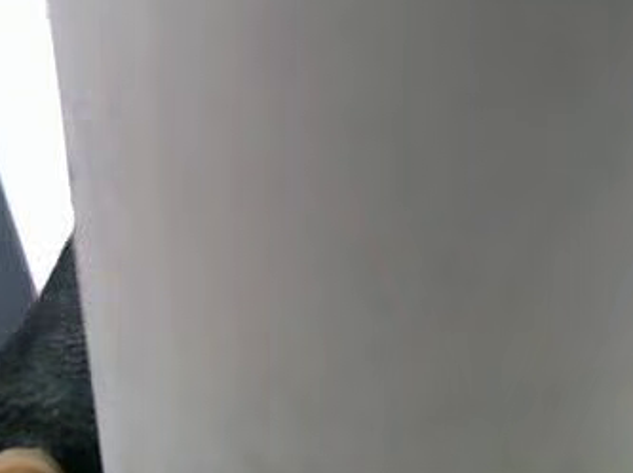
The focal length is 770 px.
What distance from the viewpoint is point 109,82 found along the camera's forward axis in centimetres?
5.1

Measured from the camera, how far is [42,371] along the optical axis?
0.068 meters

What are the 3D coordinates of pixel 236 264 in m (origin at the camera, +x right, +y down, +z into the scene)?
(-0.006, 0.002, 0.053)

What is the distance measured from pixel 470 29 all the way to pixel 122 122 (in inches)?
0.95

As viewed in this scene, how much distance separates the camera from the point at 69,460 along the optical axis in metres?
0.065

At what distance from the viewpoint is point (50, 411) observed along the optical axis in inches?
2.58

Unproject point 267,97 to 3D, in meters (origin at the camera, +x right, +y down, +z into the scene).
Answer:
(-0.003, -0.009, 0.047)

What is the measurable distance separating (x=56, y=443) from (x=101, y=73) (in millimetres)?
33

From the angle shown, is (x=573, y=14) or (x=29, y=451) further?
(x=29, y=451)

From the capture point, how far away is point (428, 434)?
5.8 cm

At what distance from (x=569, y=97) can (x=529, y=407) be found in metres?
0.023

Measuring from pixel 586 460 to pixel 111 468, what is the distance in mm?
38

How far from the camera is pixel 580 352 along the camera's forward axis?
0.055m

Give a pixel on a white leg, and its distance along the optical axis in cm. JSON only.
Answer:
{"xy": [434, 160], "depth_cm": 4.7}

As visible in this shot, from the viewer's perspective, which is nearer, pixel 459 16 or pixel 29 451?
pixel 459 16

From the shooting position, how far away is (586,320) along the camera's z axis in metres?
0.054

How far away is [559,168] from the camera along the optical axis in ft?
0.157
